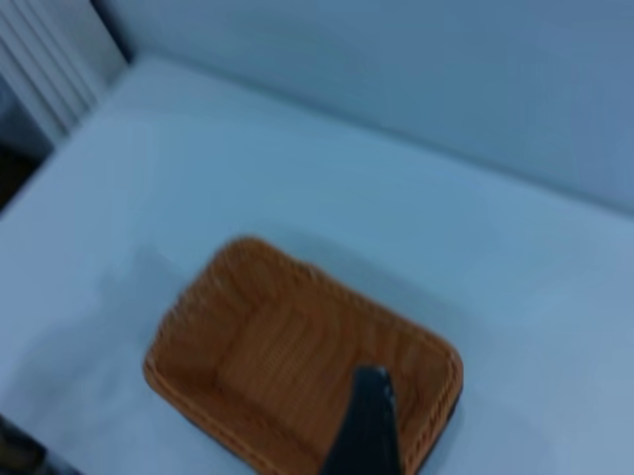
Operator: Pixel (152, 362) or pixel (82, 332): which one is farther away from the camera?
Robot: Pixel (82, 332).
Operator: Which is nearest the camera out of pixel (453, 375) and the brown basket at (267, 355)?
Robot: Pixel (453, 375).
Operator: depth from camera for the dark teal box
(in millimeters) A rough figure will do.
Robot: Not in this picture.
Operator: Locate the white ribbed panel and estimate the distance from the camera (millimeters).
Robot: (50, 59), 1005 mm
